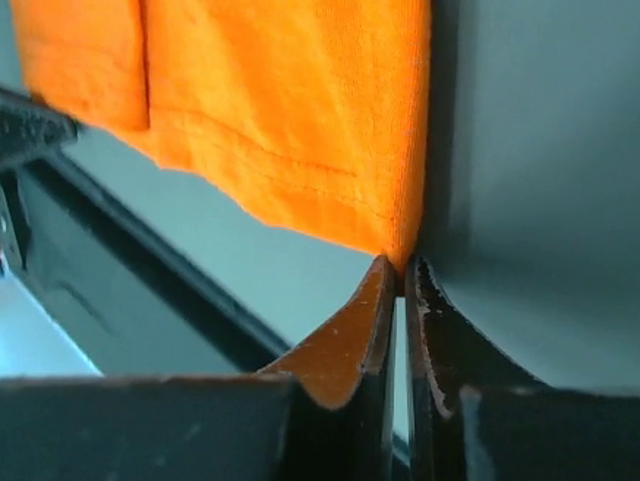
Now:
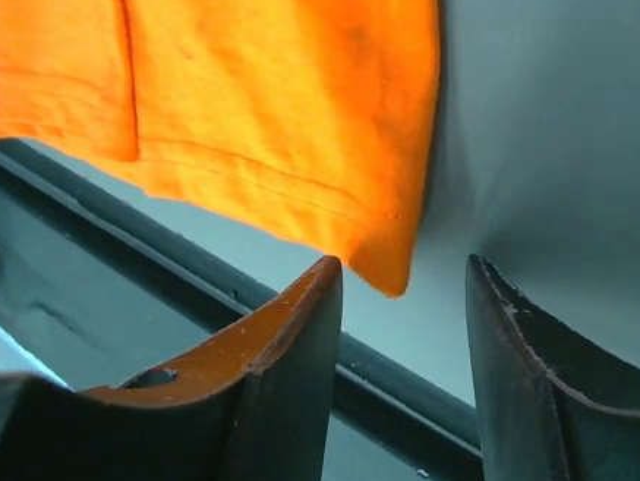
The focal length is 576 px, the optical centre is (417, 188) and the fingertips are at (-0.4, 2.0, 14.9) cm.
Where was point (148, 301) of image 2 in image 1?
[155, 303]
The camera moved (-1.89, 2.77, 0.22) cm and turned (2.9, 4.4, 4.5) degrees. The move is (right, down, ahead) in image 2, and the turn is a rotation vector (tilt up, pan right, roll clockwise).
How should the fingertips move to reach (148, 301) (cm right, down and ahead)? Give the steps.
In image 1: (155, 303)
Lens distortion: small
Without the rotation = (155, 303) rotated by (-2.9, -4.4, -4.5) degrees = (108, 362)
Shift in y = 362 − 301 = 61 px
Pixels from centre = 362 − 188 = 174 px
Depth = (focal length × move down − pixels from centre × move ahead) / shift = (576 × 2.77 − 174 × 0.22) / 61 = (1595.52 − 38.28) / 61 = 1557.24 / 61 = 25.5 cm
Right of the camera ≈ -12.1 cm
Down from the camera ≈ 5.1 cm
Offset = (right, down, depth) − fingertips = (-12.1, 5.1, 25.5) − (-0.4, 2.0, 14.9) = (-11.7, 3.1, 10.6) cm
Between the fingers? no
